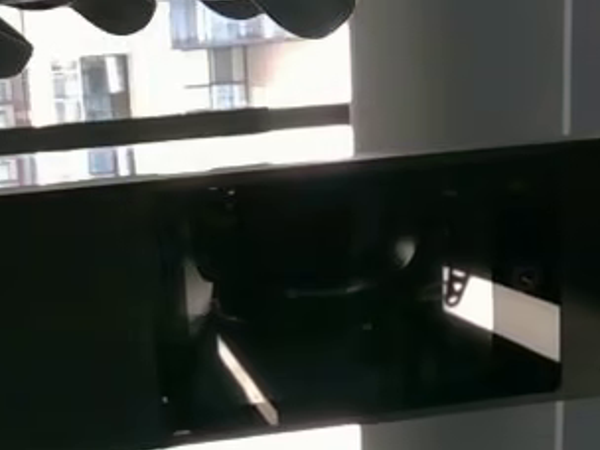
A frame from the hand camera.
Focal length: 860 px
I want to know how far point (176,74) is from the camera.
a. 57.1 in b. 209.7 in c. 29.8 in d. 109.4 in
d.
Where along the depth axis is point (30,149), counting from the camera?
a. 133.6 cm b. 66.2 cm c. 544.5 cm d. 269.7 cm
d.
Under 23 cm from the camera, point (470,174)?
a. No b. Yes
a.
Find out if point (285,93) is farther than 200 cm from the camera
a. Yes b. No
a.
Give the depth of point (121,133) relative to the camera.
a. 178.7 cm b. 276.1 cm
b.
